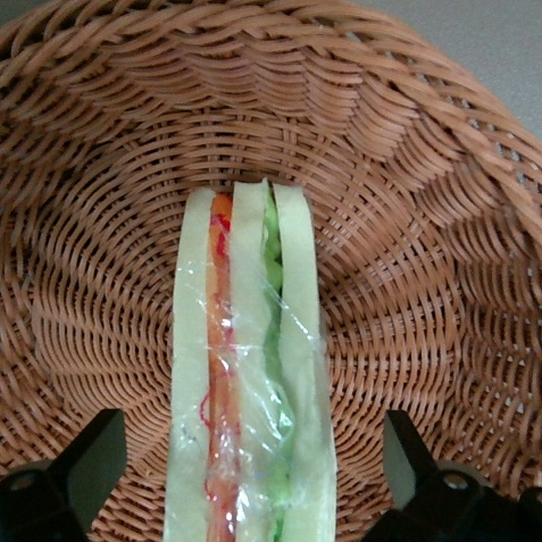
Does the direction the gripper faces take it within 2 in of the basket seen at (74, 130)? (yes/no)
No.
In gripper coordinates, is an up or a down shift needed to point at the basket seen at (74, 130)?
Up.
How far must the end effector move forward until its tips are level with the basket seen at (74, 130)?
~3.2 cm.
